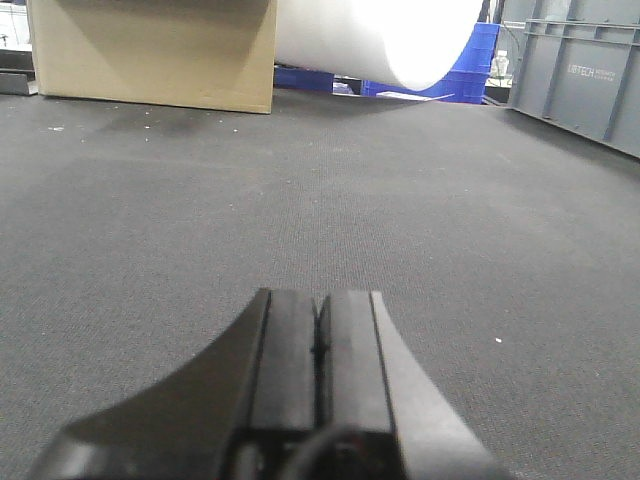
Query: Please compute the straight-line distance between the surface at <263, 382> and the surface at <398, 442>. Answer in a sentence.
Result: I'd say 24mm.
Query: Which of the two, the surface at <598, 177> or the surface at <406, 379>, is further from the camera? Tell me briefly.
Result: The surface at <598, 177>.
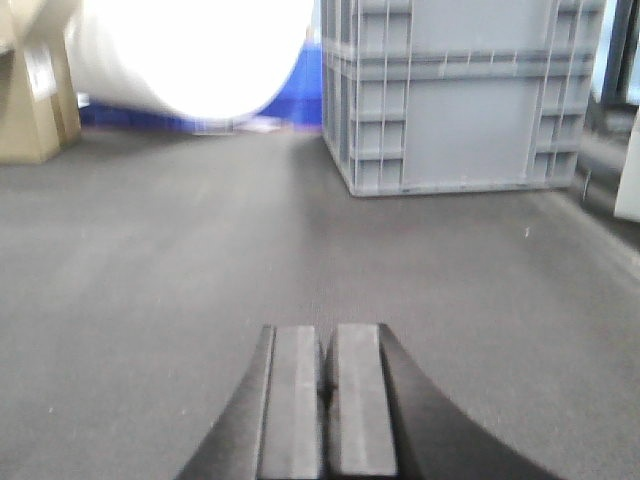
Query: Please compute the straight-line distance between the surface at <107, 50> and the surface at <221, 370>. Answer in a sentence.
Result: I'd say 991mm.
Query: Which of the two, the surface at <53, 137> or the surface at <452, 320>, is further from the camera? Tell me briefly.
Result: The surface at <53, 137>.
